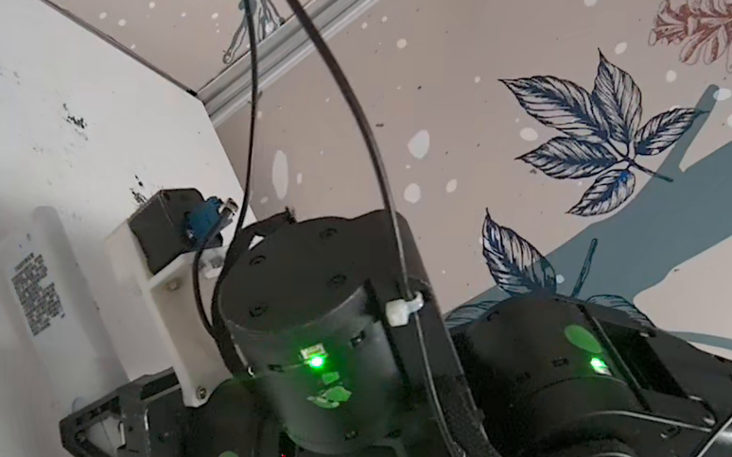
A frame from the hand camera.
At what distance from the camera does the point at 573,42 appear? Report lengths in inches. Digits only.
32.9
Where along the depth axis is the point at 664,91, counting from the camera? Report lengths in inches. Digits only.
31.4
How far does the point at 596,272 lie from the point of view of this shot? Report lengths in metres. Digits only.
0.792
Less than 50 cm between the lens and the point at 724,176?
no
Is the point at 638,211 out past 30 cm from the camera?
yes
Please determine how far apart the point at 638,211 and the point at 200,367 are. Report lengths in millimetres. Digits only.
635
